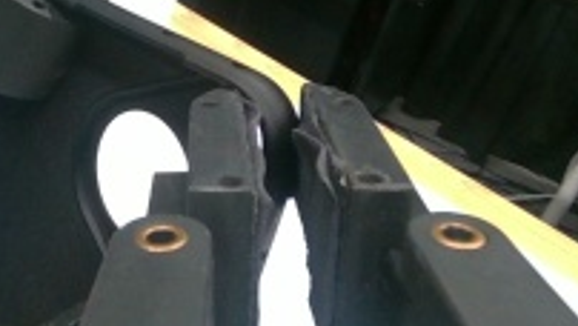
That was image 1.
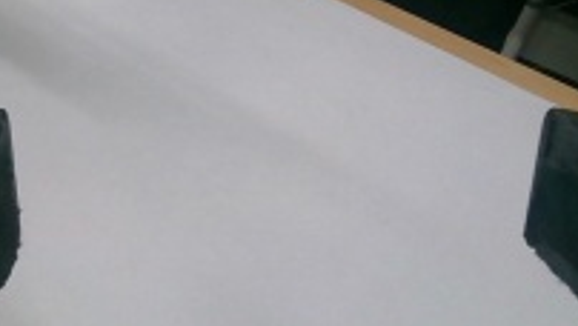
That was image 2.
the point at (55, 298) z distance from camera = 20 cm
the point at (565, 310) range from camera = 27 cm
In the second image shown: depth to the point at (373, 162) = 32 cm
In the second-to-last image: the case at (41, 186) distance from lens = 14 cm
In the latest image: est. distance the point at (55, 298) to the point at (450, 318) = 14 cm
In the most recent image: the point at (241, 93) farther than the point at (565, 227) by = 24 cm
